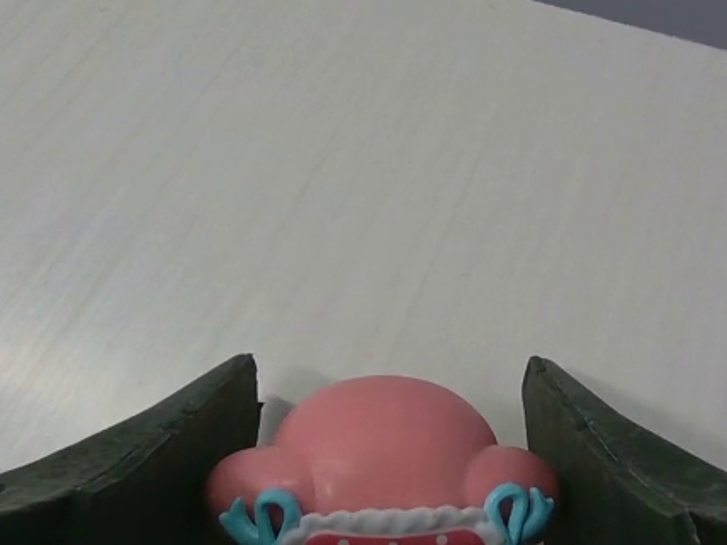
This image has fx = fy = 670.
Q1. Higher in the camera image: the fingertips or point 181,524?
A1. The fingertips are higher in the camera image.

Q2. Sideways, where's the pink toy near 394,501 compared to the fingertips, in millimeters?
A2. Roughly 3 mm to the right for the pink toy near 394,501.

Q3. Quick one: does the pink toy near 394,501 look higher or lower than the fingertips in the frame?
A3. The pink toy near 394,501 is lower in the frame.

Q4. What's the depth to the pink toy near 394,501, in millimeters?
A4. Around 92 mm.

